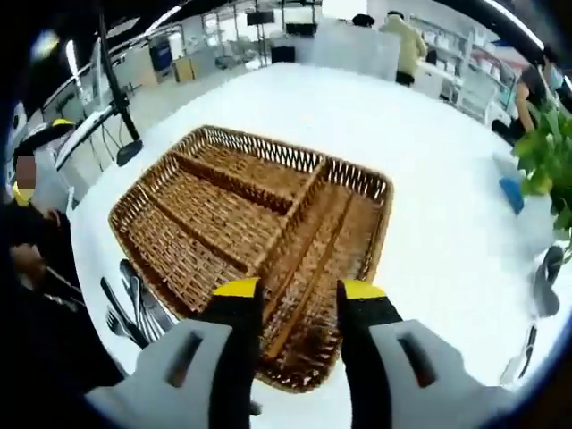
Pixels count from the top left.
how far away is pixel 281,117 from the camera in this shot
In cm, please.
41.7 centimeters.
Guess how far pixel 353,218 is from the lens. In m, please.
0.236 meters.
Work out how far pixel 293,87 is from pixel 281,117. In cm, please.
24.9 centimeters.
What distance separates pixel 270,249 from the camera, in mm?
173 millimeters.
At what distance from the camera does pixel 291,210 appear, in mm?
195 millimeters.
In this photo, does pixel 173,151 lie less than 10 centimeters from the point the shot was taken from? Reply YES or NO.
NO.
